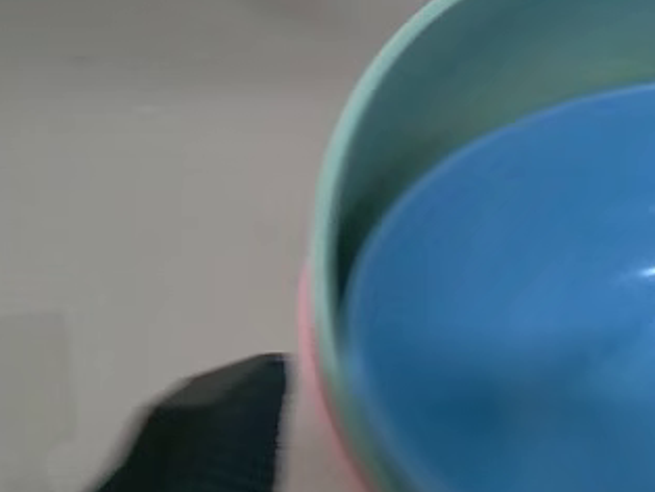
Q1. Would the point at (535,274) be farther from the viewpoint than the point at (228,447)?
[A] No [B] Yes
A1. [B] Yes

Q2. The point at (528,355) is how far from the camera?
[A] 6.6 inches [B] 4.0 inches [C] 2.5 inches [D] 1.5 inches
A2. [A] 6.6 inches

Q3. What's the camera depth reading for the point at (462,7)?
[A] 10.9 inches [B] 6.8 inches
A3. [B] 6.8 inches

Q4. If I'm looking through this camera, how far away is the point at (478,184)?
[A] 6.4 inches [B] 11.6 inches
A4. [A] 6.4 inches

